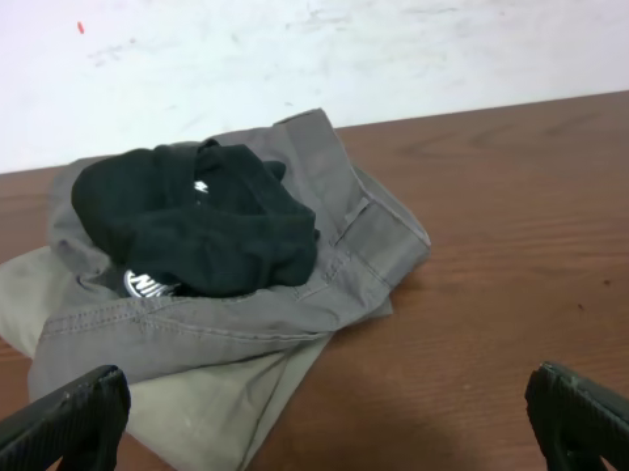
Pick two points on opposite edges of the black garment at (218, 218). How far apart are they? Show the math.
Real size ≈ 15.1 cm
Edges: (85, 230), (311, 211)
Size in pixels = √((311 - 85)² + (230 - 211)²) = 227 px
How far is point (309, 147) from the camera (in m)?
0.37
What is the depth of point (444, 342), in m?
0.30
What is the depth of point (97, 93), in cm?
54.1
